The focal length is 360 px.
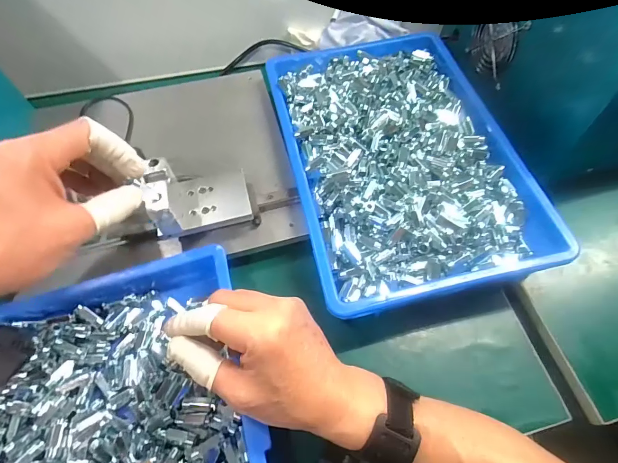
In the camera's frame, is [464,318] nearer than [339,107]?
Yes

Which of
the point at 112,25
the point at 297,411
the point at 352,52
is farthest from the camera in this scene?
the point at 112,25

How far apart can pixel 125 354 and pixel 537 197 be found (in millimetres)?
431

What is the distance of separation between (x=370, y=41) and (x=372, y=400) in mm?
473

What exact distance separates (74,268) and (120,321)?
0.071 metres

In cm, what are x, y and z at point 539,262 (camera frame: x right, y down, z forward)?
(21.9, 2.9, 32.9)

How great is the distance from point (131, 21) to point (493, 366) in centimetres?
65.9

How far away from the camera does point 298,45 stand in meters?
0.539

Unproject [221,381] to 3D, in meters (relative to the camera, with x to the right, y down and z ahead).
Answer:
(-0.058, 0.102, 0.248)

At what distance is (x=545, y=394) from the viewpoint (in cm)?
31.8

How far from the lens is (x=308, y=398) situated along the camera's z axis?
0.247 meters

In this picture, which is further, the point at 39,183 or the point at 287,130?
the point at 287,130

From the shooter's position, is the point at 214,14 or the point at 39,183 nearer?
the point at 39,183

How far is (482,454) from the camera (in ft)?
0.825

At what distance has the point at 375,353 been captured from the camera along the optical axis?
1.160 feet

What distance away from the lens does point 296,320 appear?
25.8 cm

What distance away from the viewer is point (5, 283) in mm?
213

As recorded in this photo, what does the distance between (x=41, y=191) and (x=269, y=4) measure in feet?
1.659

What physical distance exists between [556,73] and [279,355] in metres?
0.400

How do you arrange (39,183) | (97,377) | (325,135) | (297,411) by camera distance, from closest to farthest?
(39,183)
(297,411)
(97,377)
(325,135)

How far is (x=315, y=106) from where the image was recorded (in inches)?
17.43

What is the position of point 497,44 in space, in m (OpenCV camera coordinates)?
(0.235, -0.231, 0.433)

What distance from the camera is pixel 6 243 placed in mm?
208
